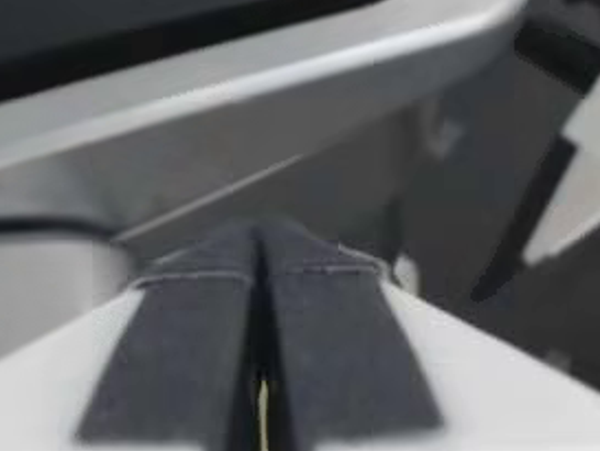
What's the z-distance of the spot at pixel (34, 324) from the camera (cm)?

23.2 centimetres

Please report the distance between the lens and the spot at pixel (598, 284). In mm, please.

561 millimetres

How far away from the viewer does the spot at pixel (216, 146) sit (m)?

0.250 metres

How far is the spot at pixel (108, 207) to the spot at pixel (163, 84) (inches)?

1.0 inches

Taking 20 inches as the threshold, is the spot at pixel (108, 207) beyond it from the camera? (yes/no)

No

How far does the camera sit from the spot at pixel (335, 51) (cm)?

24.9 centimetres

